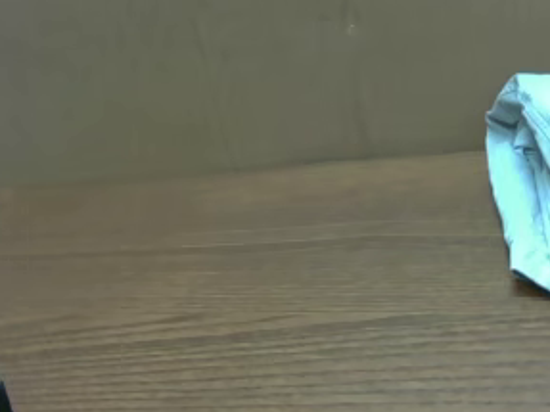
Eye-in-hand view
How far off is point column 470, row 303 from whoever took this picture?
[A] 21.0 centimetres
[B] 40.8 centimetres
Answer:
B
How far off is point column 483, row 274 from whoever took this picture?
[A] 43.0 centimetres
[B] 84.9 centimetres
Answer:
A
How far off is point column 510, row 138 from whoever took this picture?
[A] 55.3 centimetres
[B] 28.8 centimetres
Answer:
A
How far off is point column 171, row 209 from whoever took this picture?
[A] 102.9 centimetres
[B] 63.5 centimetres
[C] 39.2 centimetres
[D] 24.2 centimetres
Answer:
B
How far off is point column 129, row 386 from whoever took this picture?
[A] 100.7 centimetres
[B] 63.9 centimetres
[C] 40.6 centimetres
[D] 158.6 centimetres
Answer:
C
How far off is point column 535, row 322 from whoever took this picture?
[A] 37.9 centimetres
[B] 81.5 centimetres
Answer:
A
